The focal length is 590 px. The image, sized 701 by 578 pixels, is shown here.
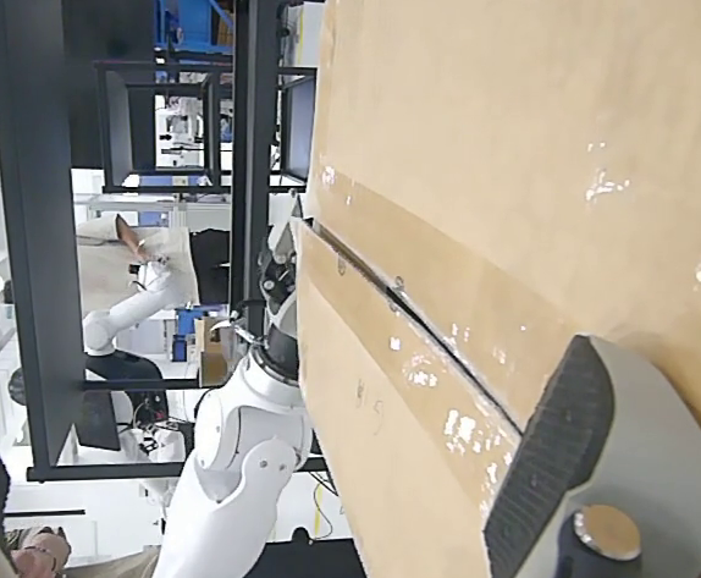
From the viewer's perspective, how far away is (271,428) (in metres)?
0.51

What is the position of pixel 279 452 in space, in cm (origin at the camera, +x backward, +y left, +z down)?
(-51.3, 6.5, 15.0)

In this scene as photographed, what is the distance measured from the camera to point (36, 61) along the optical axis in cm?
82.8

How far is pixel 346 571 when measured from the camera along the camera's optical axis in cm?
98.6

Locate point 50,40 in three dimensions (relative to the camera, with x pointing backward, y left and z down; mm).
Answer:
(-907, 479, -389)

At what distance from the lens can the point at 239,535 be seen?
21.11 inches

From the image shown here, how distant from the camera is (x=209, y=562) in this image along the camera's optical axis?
0.54 m

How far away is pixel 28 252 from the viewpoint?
78.8 cm

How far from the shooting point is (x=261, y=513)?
53.4 cm

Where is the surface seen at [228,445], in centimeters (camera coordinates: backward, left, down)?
(-50.3, 10.8, 14.2)

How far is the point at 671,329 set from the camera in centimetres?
11.4

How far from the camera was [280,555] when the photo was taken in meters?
0.98
